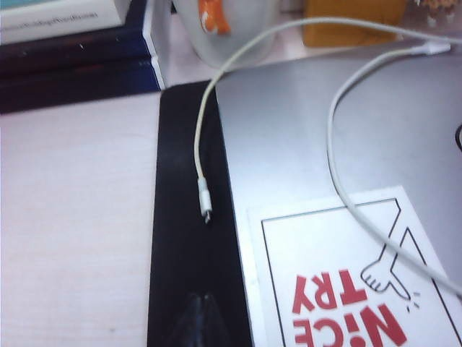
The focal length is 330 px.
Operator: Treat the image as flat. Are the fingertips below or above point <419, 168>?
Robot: The fingertips appear below point <419, 168> in the image.
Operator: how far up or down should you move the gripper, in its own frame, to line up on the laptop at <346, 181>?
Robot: It's 26 mm down.
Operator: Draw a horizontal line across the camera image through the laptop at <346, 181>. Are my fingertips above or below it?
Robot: In the camera image, the fingertips are below the laptop at <346, 181>.
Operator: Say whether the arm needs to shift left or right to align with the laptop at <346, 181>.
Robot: It's right for the laptop at <346, 181>.
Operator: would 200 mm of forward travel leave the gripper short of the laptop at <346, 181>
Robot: no
